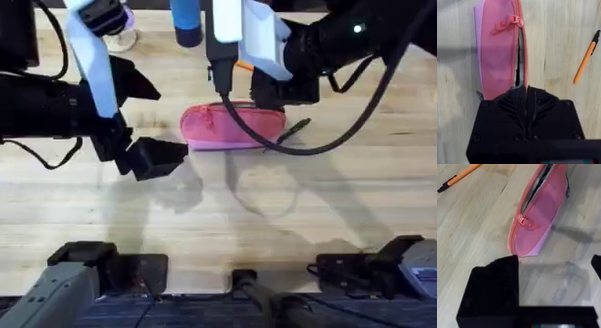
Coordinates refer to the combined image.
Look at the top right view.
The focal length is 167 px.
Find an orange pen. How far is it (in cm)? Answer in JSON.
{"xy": [585, 57], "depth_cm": 42.0}
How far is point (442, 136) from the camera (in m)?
0.34
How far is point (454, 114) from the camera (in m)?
0.34
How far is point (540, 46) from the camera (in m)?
0.38
